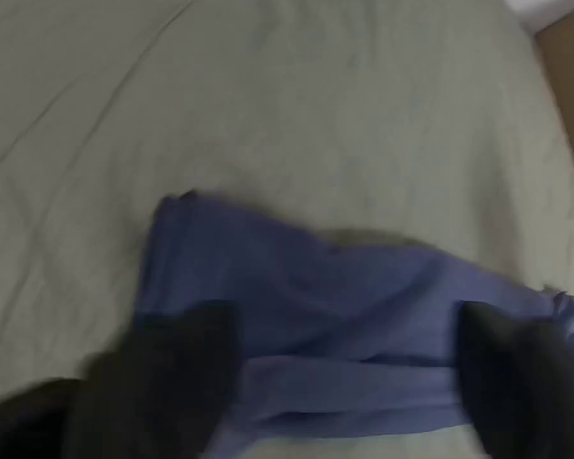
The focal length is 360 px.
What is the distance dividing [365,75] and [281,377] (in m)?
0.28

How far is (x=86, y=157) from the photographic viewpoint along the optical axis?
0.18 m

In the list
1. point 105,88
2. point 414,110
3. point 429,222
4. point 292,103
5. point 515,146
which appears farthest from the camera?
point 515,146

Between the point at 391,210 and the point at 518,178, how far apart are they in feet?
1.04

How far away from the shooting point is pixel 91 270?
17.4 centimetres

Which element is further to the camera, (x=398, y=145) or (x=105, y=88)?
(x=398, y=145)

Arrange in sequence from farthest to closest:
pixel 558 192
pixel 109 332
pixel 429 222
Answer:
1. pixel 558 192
2. pixel 429 222
3. pixel 109 332

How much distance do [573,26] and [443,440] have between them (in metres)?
1.26

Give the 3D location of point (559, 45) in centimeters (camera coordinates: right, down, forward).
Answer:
(88.3, -56.8, 83.8)

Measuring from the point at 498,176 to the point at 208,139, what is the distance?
39.6 cm

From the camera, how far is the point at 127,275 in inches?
7.22

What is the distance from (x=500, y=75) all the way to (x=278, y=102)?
21.18 inches

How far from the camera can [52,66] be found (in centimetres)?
17.8

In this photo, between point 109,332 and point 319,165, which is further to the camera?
point 319,165

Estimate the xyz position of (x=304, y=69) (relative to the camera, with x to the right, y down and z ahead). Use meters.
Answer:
(0.013, -0.134, 0.284)

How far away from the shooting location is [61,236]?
169 mm

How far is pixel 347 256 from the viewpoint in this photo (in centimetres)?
24.0

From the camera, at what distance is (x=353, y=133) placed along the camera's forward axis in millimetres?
297

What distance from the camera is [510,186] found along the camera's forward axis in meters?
0.45

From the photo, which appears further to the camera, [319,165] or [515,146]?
[515,146]

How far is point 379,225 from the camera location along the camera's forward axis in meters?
0.29

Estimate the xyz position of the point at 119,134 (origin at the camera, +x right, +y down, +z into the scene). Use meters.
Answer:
(-0.099, -0.050, 0.195)

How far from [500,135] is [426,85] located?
7.22 inches
